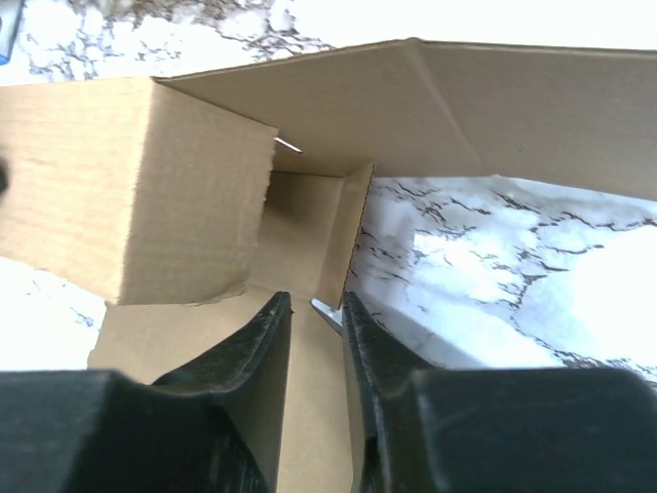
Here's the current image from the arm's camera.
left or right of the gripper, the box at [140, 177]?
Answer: Left.
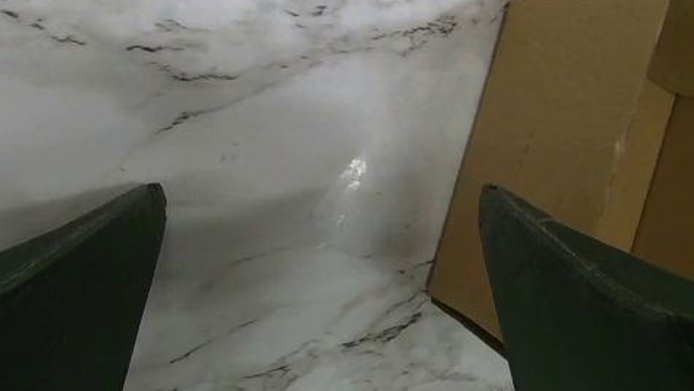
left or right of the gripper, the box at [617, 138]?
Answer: Right.
